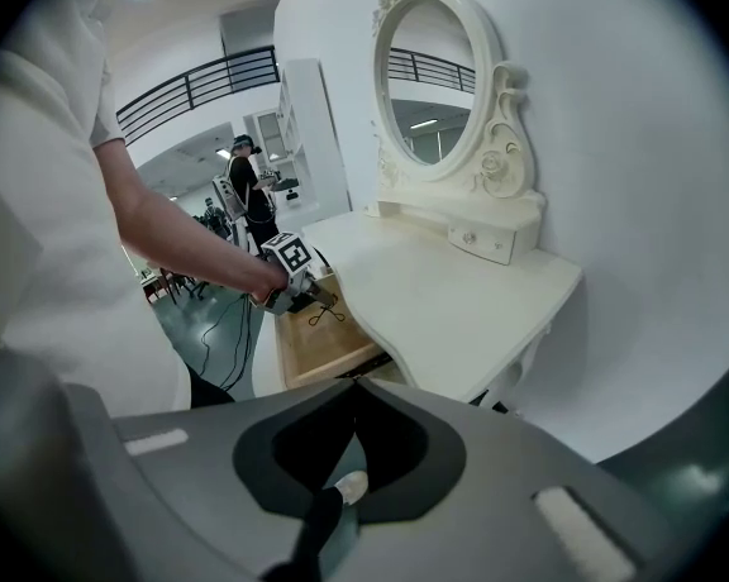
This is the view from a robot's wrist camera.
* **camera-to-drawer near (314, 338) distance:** 473 mm
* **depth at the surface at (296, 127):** 1061 mm
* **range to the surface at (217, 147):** 2749 mm
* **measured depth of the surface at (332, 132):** 1148 mm
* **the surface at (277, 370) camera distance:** 298 mm
